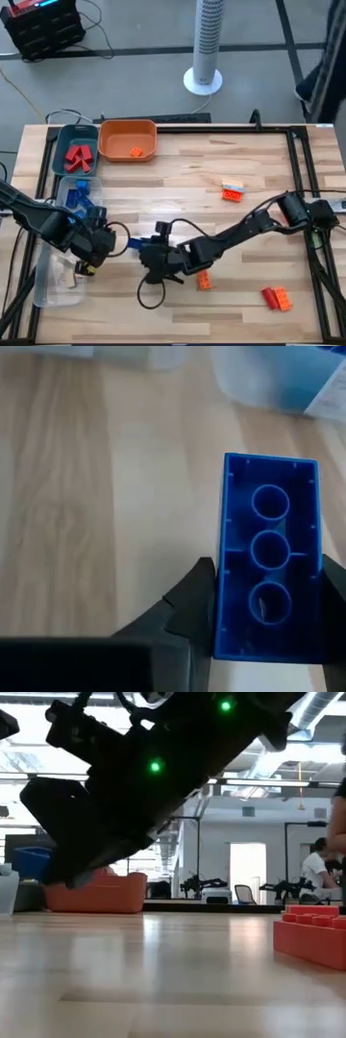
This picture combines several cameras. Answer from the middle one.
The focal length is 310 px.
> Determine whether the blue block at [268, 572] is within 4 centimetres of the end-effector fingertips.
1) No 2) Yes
2
